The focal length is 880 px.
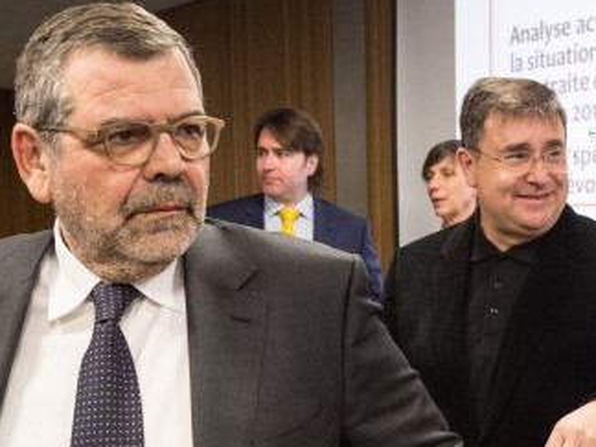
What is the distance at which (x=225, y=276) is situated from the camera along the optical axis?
1.11 metres

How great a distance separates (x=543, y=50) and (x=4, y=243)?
3.58 m

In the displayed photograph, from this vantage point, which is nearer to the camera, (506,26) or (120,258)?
(120,258)

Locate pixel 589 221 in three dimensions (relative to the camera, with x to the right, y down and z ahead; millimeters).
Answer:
(578, -3, 1773)

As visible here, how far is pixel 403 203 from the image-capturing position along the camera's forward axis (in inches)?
207

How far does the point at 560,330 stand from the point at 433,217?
3441 mm

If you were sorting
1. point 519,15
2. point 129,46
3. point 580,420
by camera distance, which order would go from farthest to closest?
point 519,15 > point 580,420 > point 129,46

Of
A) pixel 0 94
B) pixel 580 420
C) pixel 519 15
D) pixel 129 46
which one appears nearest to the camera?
pixel 129 46

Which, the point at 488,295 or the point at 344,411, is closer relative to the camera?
the point at 344,411

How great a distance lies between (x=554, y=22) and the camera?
4.27 m

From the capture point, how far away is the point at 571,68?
4215 mm

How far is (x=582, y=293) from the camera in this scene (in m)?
1.67

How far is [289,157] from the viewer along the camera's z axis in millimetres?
3693

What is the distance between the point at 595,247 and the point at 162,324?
3.14ft

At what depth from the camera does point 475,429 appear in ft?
5.54

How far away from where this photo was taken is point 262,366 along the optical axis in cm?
104

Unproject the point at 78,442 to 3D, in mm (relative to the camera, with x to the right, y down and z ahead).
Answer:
(-262, 261, 1041)

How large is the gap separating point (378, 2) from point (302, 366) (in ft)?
14.6

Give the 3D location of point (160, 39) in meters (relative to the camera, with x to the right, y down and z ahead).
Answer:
(-0.17, -0.23, 1.08)

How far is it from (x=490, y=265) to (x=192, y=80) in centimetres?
94

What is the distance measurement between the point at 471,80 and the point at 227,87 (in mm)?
2216

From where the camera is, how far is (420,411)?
1.09 m

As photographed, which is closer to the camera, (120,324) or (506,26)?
(120,324)
